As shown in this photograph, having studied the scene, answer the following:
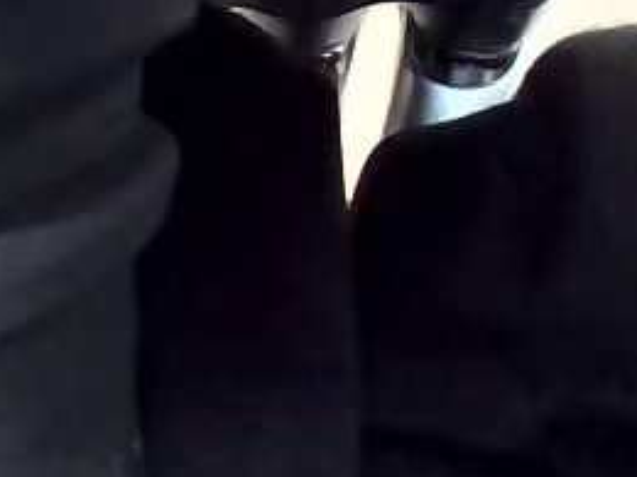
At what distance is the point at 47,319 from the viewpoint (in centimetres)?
5.7

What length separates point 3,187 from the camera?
0.053 metres

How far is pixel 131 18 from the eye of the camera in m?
0.054

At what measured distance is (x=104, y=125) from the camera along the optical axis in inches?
2.25
